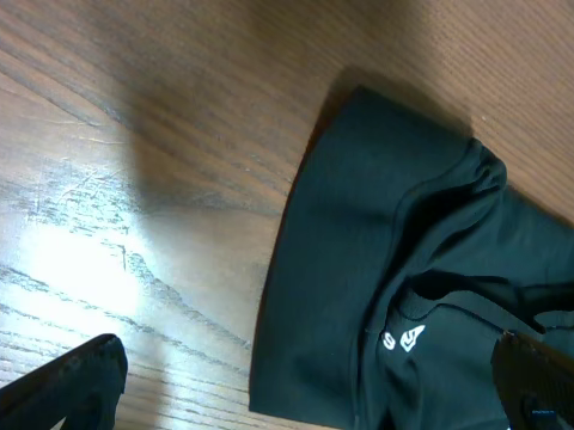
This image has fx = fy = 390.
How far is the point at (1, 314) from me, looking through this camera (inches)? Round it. I'd estimate 7 in.
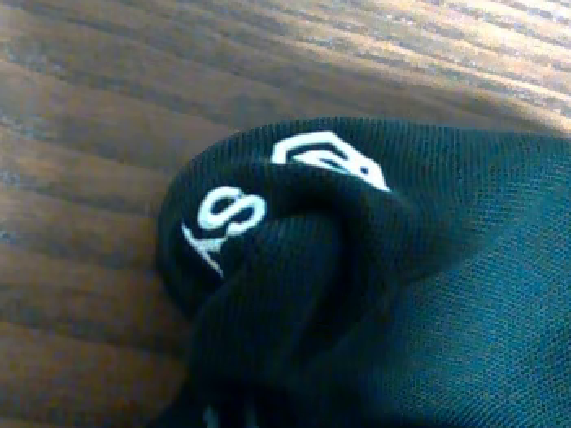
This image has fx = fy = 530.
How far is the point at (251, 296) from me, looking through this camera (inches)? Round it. I'd estimate 3 in.
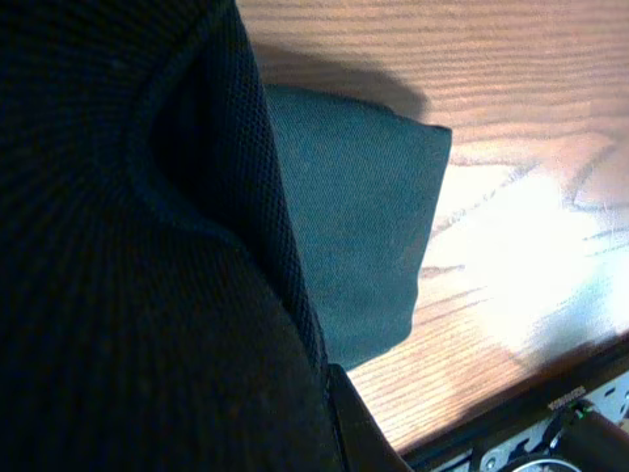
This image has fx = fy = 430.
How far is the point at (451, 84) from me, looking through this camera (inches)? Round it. I'd estimate 8 in.
